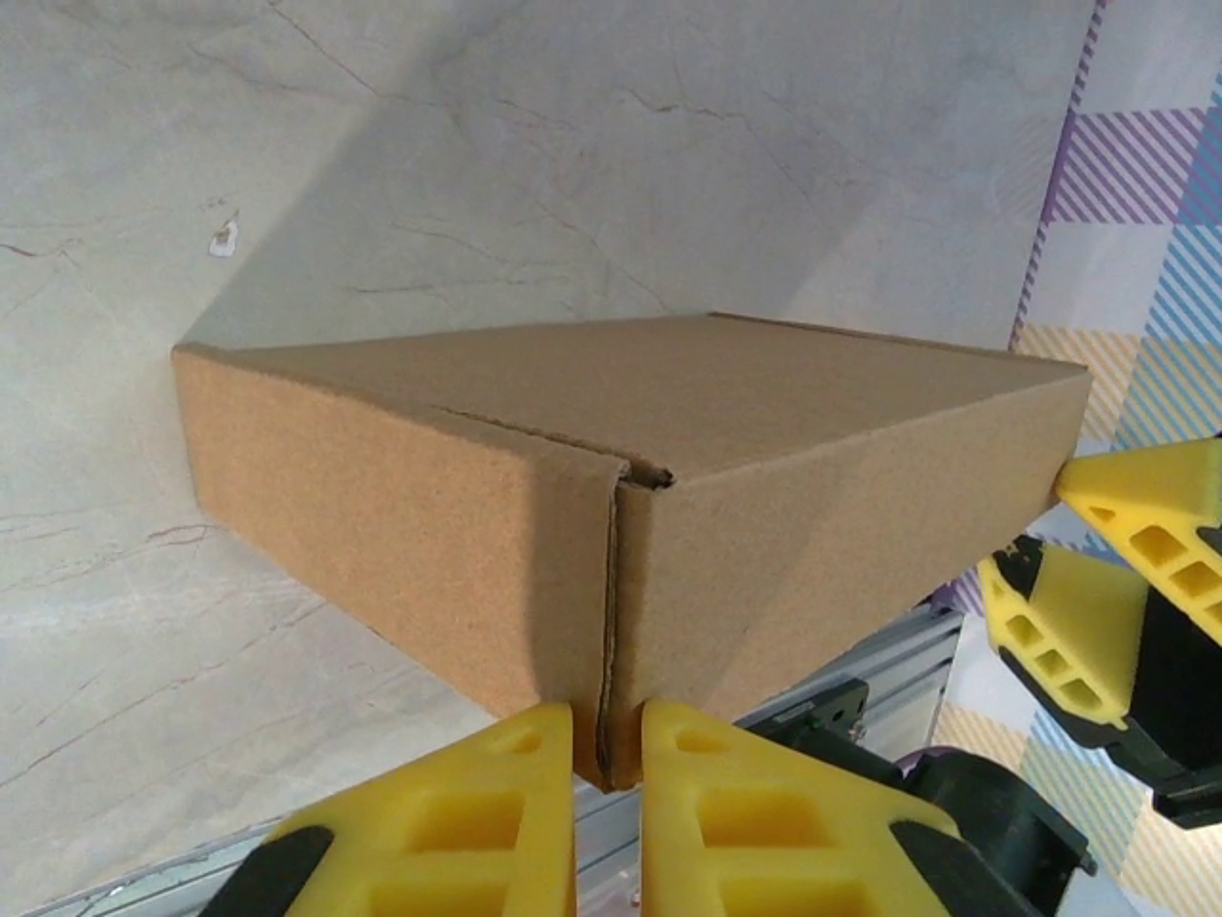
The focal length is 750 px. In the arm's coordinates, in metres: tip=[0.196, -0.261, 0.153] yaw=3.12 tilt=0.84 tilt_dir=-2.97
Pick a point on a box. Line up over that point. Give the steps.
Box: pixel (600, 516)
Where the gripper would land: (442, 646)
Gap right in the picture ≈ 0.001 m
Gap up in the picture ≈ 0.030 m
Picture right, in the arm's axes = (cos(yaw), sin(yaw)) = (cos(3.12), sin(3.12)) = (-1.000, 0.022)
Picture up, in the arm's axes = (-sin(yaw), cos(yaw)) = (-0.022, -1.000)
Move = gap right × picture right + gap up × picture up = 0.001 × (-1.000, 0.022) + 0.030 × (-0.022, -1.000) = (-0.002, -0.030) m
Goal = tip + move = (0.196, -0.261) + (-0.002, -0.030) = (0.194, -0.291) m
Length of the move = √((-0.002)² + (-0.030)²) = 0.030 m
Lined up to begin with (within 0.02 m)? 0.030 ≥ 0.02, so no
